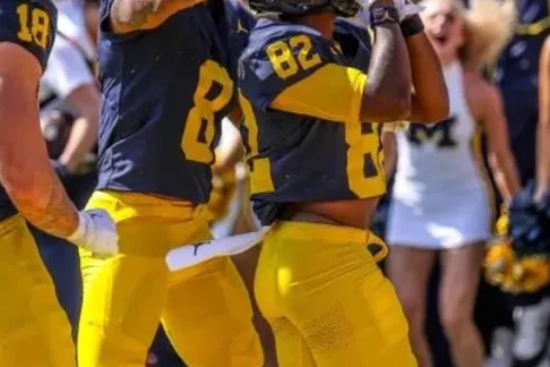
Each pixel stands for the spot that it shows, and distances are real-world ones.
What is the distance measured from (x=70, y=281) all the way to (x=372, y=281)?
5795mm

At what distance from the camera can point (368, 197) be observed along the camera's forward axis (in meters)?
11.7

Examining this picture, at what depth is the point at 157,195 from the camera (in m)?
12.2

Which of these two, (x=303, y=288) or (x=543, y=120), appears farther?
(x=543, y=120)

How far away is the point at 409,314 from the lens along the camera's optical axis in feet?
63.2

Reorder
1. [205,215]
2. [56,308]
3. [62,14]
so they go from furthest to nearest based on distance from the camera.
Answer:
[62,14] → [205,215] → [56,308]

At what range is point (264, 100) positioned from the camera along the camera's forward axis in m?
11.5

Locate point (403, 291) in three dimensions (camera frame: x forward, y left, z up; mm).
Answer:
(19521, -529, -445)

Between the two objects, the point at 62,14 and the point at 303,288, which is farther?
the point at 62,14

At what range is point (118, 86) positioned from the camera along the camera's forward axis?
40.4 ft

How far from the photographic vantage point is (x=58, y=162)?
56.5 feet

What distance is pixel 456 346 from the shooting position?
63.2 ft

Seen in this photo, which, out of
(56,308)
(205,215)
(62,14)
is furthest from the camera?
(62,14)

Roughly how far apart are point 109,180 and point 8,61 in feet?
6.59

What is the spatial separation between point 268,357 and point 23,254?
912 centimetres

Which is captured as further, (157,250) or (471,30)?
(471,30)

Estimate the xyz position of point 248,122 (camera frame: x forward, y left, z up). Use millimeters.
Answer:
(11875, 67, 152)

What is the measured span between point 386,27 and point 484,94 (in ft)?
26.9

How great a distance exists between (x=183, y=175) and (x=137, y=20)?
1.80 ft

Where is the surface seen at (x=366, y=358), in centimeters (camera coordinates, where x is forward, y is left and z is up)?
(1142, -22, -42)

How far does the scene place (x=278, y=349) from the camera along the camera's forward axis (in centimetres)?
1188

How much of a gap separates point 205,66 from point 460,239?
7.08m

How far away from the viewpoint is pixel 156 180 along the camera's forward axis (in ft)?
40.0
